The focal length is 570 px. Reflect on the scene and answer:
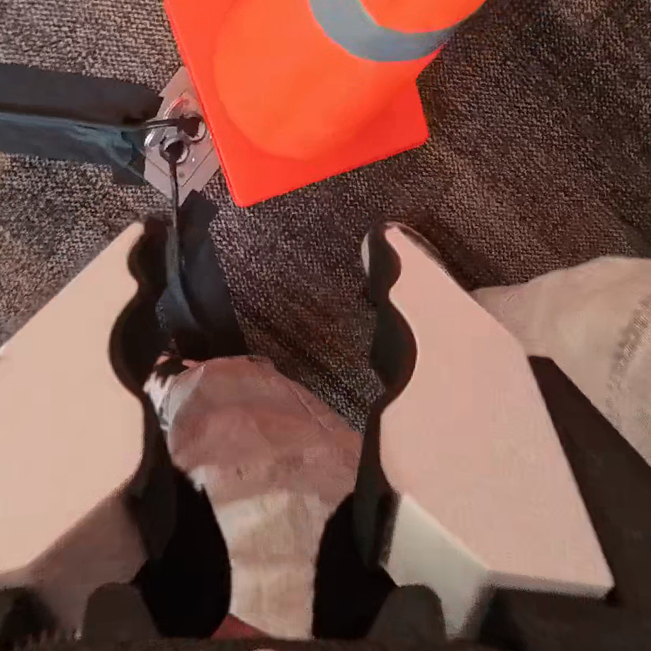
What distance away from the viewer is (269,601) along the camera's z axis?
0.34m

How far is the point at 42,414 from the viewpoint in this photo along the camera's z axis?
3.11 inches

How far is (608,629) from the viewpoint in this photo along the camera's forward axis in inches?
2.49

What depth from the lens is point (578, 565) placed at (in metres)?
0.07

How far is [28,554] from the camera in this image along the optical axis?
0.06m

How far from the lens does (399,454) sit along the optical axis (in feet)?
0.26

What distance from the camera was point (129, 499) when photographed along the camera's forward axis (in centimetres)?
7.0

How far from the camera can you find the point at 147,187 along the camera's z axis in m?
0.77
